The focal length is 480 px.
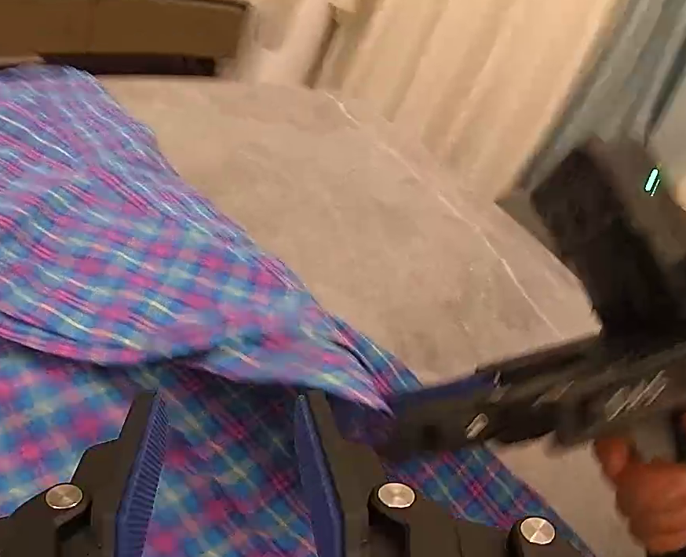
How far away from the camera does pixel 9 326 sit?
0.617ft

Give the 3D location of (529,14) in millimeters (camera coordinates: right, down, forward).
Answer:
(718, -912, 1443)

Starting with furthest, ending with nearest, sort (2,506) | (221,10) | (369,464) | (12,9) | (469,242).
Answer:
(221,10), (12,9), (469,242), (2,506), (369,464)

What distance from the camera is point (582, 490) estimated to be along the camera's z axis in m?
0.348

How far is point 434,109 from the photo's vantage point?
1810mm

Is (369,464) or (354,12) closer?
(369,464)

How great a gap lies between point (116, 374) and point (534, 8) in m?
1.770

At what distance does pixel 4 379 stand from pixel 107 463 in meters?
0.145

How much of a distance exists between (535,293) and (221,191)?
0.383m

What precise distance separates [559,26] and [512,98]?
1.101 feet

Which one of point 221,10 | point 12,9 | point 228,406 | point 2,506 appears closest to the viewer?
point 2,506

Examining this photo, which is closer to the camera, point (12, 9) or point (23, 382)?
point (23, 382)

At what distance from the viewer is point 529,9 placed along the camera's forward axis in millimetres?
1435

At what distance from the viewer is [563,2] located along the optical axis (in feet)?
4.441

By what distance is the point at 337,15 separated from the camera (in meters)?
1.823

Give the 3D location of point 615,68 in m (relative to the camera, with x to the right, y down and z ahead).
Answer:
(1.046, -0.738, 1.439)

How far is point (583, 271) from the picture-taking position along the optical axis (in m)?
0.161

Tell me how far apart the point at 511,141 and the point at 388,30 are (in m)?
0.672

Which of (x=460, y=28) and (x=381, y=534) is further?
(x=460, y=28)

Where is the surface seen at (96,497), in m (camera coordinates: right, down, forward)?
(-0.042, 0.040, 0.071)

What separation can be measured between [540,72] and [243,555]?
1753mm

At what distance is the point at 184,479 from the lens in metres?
0.193

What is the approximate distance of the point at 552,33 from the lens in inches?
56.11
